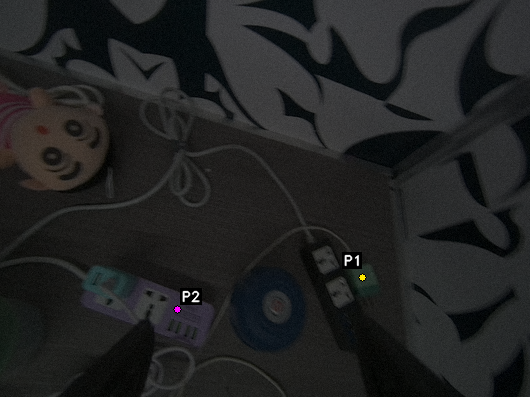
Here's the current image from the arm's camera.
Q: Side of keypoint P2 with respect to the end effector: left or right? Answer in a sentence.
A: I'm going with left.
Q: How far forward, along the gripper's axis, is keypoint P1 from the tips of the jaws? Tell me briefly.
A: Keypoint P1: 21.8 centimeters.
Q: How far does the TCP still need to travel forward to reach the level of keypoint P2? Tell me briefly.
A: Estimated 13.5 centimeters.
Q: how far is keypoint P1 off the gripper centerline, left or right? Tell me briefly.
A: Estimate: 17.0 centimeters to the right.
